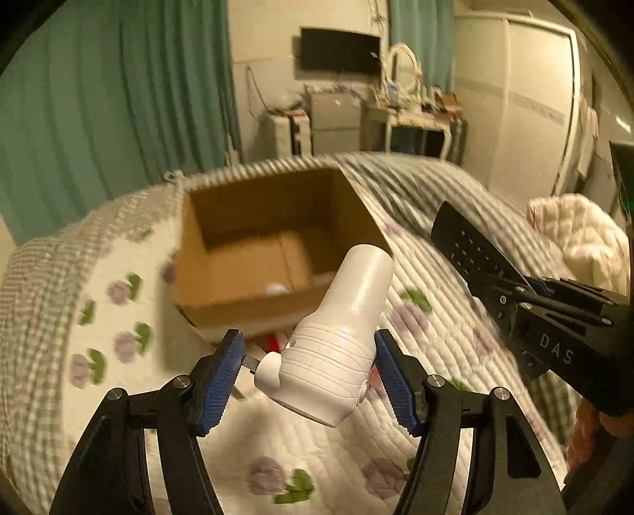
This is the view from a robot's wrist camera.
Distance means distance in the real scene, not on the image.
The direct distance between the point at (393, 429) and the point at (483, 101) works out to 2.70 m.
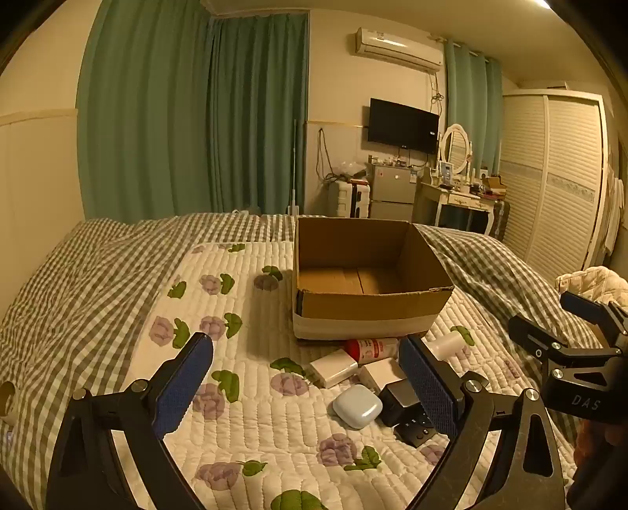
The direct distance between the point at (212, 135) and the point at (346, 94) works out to 1.31 m.
